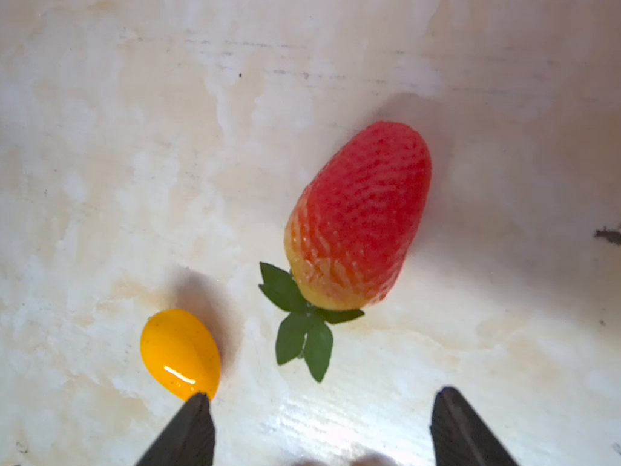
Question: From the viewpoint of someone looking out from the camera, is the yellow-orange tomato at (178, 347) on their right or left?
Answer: Left

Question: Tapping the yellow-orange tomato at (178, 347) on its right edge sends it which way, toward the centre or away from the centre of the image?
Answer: Away from the centre

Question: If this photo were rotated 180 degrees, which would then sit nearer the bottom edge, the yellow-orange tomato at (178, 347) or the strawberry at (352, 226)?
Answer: The strawberry

